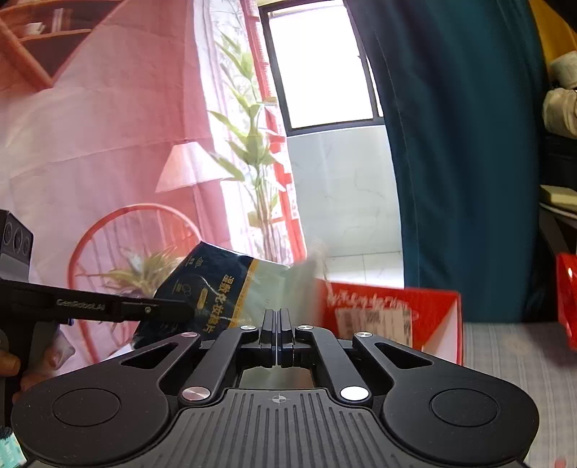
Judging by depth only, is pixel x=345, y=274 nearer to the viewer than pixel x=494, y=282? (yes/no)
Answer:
No.
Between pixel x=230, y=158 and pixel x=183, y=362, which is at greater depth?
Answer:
Pixel x=230, y=158.
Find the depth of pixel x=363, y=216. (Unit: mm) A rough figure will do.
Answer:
2028 millimeters.
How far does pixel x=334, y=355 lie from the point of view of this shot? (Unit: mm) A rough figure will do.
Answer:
75 millimeters.
